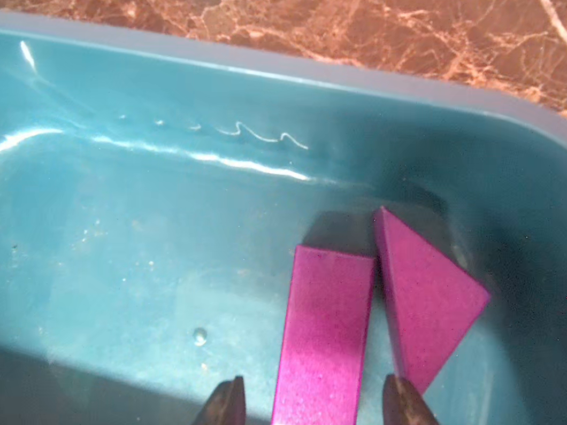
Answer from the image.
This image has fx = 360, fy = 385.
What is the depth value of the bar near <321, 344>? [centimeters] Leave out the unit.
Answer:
11.7
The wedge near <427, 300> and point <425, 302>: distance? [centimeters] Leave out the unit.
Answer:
0.1
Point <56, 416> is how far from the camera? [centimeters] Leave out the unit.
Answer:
15.4
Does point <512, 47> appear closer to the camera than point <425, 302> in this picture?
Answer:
nope
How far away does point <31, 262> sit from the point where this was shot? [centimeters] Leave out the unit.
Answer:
15.9
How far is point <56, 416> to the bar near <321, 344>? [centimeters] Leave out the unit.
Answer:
11.5
